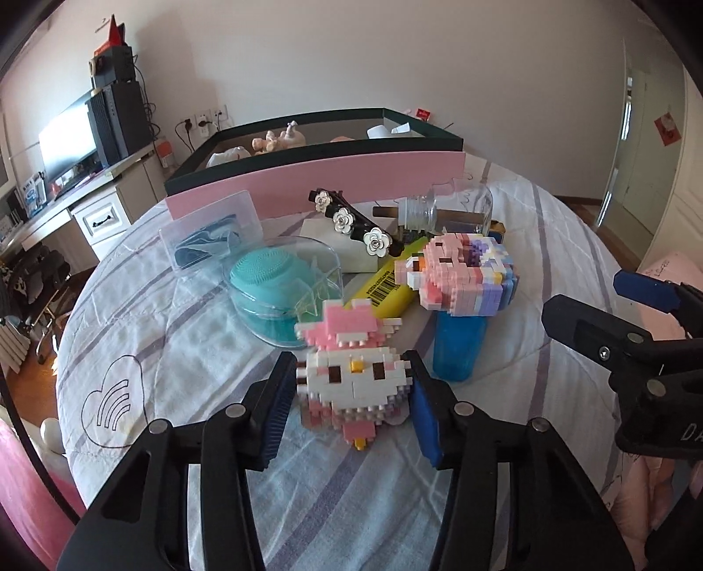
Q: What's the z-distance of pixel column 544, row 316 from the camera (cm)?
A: It's about 9.3 cm away.
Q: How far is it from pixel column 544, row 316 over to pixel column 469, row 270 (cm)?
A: roughly 4.0 cm
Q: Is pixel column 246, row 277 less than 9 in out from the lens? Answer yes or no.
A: Yes
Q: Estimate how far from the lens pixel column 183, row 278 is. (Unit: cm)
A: Pixel column 183, row 278 sits about 17.3 cm away.
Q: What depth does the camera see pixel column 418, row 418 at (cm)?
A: It's 8.5 cm away.
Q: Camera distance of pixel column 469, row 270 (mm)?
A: 109 mm or so.
